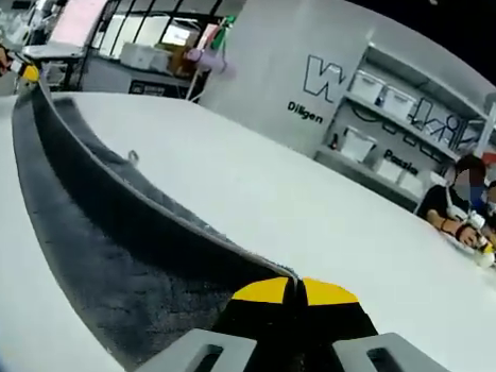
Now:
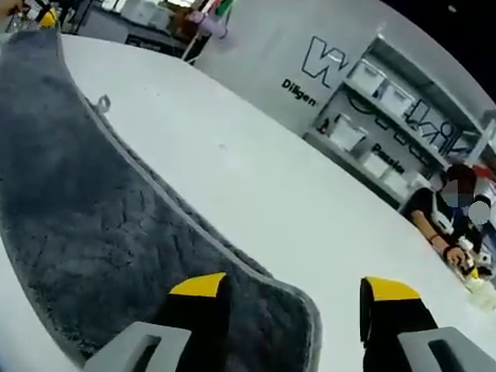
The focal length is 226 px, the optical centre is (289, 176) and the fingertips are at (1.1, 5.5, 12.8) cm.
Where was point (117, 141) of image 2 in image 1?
[152, 189]
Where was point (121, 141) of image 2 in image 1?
[155, 188]
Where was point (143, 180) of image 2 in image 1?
[179, 220]
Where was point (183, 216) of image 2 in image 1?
[221, 243]
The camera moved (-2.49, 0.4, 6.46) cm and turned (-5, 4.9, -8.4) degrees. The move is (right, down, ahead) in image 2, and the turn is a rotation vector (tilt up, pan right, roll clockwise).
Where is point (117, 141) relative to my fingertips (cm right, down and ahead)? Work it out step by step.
Match in image 1: (152, 189)
Lens distortion: too large to triangulate
Depth by eye ≈ 19.4 cm
Right of the camera ≈ -19.1 cm
Down from the camera ≈ -3.8 cm
From the fingertips = (right, down, depth) - fingertips = (-19.1, -3.8, 19.4) - (1.1, 5.5, 12.8) = (-20.2, -9.3, 6.6) cm
Would closing now pinch that exact spot? no
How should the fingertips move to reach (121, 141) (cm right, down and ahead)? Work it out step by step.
Match in image 1: (155, 188)
Lens distortion: too large to triangulate
Depth by eye ≈ 20.0 cm
Right of the camera ≈ -19.0 cm
Down from the camera ≈ -3.9 cm
From the fingertips = (right, down, depth) - fingertips = (-19.0, -3.9, 20.0) - (1.1, 5.5, 12.8) = (-20.1, -9.4, 7.2) cm
Would closing now pinch that exact spot? no
